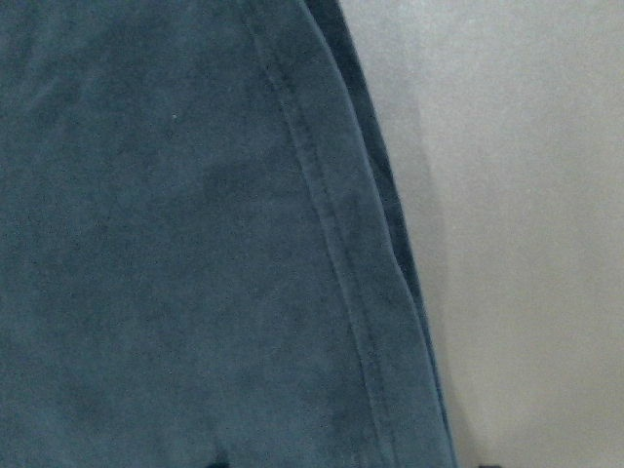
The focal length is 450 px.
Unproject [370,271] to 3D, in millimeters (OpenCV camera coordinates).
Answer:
(18, 12, 142)

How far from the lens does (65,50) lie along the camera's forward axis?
0.523 feet

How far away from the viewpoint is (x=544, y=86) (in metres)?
0.141

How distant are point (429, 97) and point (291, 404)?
0.109 meters

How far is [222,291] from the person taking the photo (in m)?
0.149

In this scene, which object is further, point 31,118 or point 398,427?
point 31,118

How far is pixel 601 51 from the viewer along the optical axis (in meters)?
0.138

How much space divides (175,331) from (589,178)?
0.141m

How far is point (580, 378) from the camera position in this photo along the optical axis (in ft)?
0.456

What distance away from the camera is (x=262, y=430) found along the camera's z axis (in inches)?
5.76

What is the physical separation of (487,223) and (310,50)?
0.257 ft

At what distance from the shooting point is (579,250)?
0.457 ft

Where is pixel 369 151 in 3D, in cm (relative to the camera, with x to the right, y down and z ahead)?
(1.7, -2.5, 14.1)

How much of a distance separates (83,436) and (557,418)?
15.6cm

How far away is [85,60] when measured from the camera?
0.519 ft

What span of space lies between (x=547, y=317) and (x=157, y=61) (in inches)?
6.00

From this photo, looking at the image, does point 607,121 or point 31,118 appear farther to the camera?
point 31,118

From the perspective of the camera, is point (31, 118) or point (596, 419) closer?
point (596, 419)

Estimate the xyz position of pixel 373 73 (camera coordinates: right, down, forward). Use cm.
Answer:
(2.0, -5.3, 14.9)

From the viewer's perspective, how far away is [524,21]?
142 millimetres

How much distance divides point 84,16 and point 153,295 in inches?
3.98
